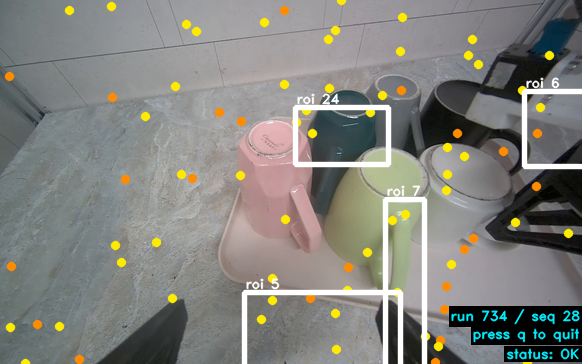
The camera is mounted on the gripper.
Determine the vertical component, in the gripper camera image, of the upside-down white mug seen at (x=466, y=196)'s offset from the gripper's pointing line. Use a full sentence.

The gripper's vertical error to the upside-down white mug seen at (x=466, y=196), expressed in its own frame, is 0.5 cm up.

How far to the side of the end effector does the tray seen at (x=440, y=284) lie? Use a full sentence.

The lateral offset of the tray seen at (x=440, y=284) from the gripper fingertips is 17.4 cm right.

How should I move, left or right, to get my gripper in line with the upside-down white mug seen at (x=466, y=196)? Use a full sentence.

Measured against the claw, the upside-down white mug seen at (x=466, y=196) lies right.

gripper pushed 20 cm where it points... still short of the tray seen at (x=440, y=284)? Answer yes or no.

no

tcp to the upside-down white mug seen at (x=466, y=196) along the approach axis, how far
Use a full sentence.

Projected onto the approach axis, the distance from the fingertips to the upside-down white mug seen at (x=466, y=196) comes to 9.8 cm.

